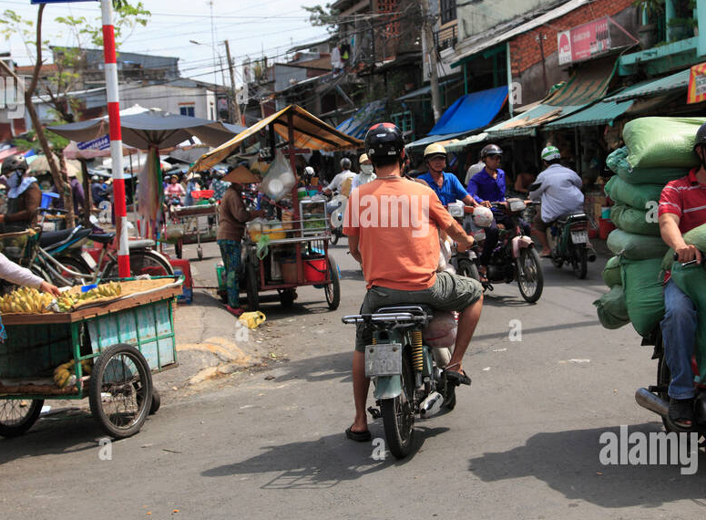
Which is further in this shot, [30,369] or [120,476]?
[30,369]

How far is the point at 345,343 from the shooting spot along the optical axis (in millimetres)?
10057

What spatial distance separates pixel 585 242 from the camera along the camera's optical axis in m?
13.1

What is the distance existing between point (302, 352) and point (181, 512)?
4868 mm

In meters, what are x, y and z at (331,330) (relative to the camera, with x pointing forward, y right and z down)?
(10.98, -0.25, 0.81)

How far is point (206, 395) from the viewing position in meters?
8.21

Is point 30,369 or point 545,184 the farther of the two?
point 545,184

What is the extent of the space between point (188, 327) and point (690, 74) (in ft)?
28.7

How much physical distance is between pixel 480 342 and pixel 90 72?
172 feet

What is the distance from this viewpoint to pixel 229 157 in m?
14.1

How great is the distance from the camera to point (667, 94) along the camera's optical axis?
16.9 meters

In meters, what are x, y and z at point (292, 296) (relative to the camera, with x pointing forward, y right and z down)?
(12.82, -0.80, 0.48)

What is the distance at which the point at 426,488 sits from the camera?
494 cm

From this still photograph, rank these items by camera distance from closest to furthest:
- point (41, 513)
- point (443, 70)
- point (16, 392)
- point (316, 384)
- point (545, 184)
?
point (41, 513) → point (16, 392) → point (316, 384) → point (545, 184) → point (443, 70)

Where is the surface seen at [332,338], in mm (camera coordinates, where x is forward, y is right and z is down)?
(10483, -218, 855)

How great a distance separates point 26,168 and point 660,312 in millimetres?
10741

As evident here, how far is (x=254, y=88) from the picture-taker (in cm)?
5921

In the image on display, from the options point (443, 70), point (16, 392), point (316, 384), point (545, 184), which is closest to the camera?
point (16, 392)

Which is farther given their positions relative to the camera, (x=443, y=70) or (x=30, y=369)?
(x=443, y=70)

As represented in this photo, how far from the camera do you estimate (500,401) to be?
22.5ft

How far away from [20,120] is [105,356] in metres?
56.2

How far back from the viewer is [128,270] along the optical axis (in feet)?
30.2

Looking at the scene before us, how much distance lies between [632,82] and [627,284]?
16526 mm
